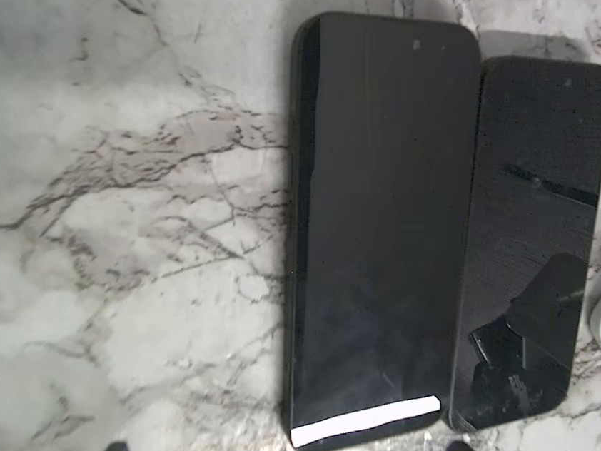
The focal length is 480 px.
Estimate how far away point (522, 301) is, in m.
0.20
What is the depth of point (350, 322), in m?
0.17
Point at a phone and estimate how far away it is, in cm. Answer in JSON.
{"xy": [385, 78], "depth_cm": 16.0}
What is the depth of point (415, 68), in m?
0.16
